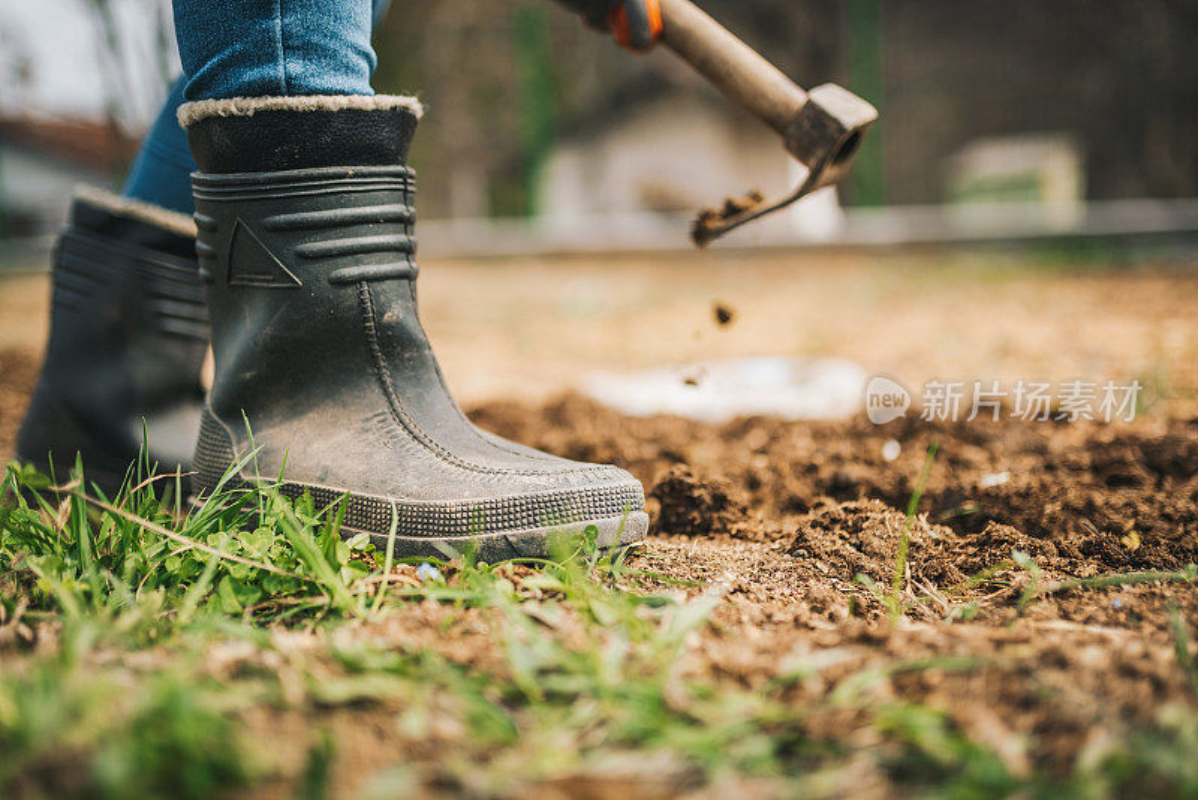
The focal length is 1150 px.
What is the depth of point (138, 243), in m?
0.880
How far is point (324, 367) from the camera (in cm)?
75.9
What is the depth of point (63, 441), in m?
0.876
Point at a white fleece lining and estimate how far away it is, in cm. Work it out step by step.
Pixel: (292, 104)
Endpoints: (178, 110), (418, 101)
Size in the image = sqrt((418 - 178)^2 + (110 - 101)^2) = 240 px
True size ≈ 14.9 cm
Distance = focal length * true size / size in the image = 1150 * 14.9 / 240 = 71.4 cm
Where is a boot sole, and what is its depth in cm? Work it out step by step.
Pixel: (503, 543)
Endpoints: (193, 507), (647, 534)
Size in the image = sqrt((647 - 193)^2 + (534 - 507)^2) = 455 px
True size ≈ 27.3 cm
Distance = focal length * true size / size in the image = 1150 * 27.3 / 455 = 69.0 cm
